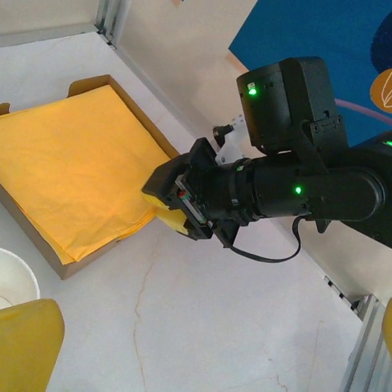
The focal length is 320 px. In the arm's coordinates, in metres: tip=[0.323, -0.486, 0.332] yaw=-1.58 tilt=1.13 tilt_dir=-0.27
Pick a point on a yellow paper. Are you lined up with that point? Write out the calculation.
Yellow paper: pixel (54, 163)
Spot straight below the gripper: (72, 390)
Error right in the image ~ -0.081 m
Error up in the image ~ 0.227 m
Image right, in the arm's axes = (cos(yaw), sin(yaw)) = (cos(-1.58), sin(-1.58)) = (-0.009, -1.000)
Image up, in the arm's axes = (-sin(yaw), cos(yaw)) = (1.000, -0.009)
Move = error right * image right + error up * image up = -0.081 * (-0.009, -1.000) + 0.227 * (1.000, -0.009) = (0.228, 0.079) m
Goal = tip + move = (0.323, -0.486) + (0.228, 0.079) = (0.551, -0.407) m
Distance to move = sqrt(0.228**2 + 0.079**2) = 0.241 m
Lined up (within 0.02 m)? 0.241 >= 0.02, so no
